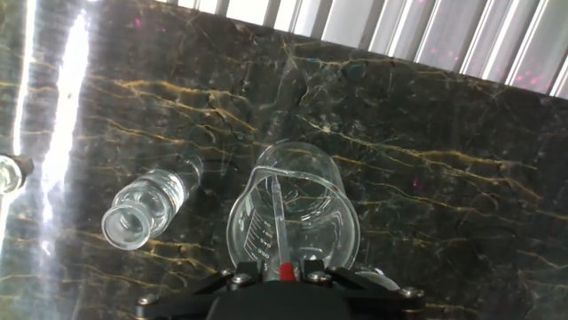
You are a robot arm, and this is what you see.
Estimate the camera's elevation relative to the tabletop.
The camera is at 13.3 in.
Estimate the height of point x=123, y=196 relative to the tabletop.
It's 2.3 in up.
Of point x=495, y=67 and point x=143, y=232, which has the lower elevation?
Point x=495, y=67 is lower.
